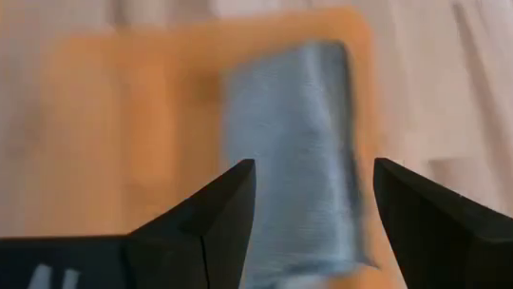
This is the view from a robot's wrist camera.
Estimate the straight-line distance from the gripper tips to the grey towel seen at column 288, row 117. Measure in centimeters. 8.1 cm.
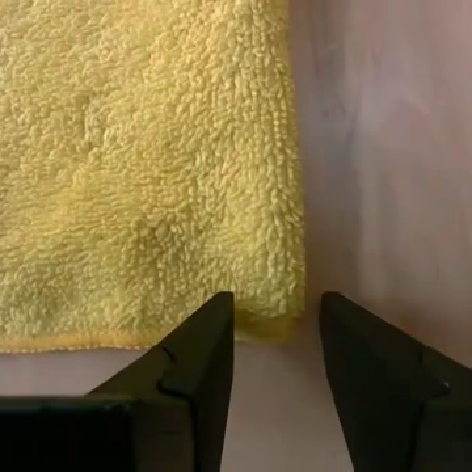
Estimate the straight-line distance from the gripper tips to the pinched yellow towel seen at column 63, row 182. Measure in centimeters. 7.1 cm.
